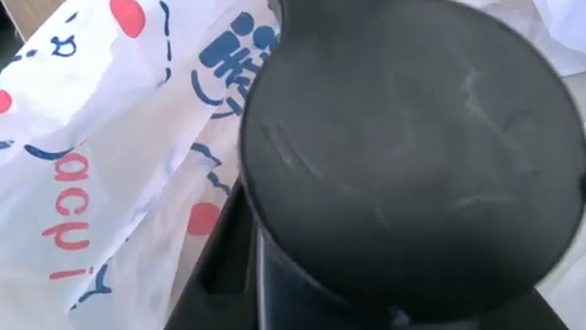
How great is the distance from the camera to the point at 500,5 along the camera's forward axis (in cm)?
23.3

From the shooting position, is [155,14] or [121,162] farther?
[121,162]

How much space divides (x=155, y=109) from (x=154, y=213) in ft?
0.152

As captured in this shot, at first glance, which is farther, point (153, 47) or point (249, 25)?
point (249, 25)

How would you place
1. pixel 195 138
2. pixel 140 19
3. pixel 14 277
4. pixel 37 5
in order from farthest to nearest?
1. pixel 37 5
2. pixel 195 138
3. pixel 14 277
4. pixel 140 19

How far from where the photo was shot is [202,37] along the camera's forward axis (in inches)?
5.55

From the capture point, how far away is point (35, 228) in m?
0.147

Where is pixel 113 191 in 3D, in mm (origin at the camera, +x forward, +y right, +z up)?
(163, -71, -11)

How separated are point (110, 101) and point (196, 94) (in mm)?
54

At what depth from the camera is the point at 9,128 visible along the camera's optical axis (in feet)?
0.305

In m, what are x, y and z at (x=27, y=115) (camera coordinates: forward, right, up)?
(0.096, -0.061, 0.011)

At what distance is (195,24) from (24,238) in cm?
9.6

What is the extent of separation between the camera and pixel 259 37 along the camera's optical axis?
170mm

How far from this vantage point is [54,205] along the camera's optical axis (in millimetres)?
151

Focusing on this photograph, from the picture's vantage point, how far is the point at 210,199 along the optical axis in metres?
0.191

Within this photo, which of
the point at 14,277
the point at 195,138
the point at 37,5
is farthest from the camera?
the point at 37,5

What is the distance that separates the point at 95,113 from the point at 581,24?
231 millimetres

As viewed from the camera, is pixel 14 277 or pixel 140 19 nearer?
pixel 140 19

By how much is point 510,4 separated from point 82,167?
0.233 metres

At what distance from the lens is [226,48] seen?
0.164 m

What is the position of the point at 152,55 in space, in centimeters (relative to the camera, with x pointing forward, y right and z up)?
(12.1, -4.0, 3.1)

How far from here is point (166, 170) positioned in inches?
6.85

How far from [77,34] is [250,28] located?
0.074 m
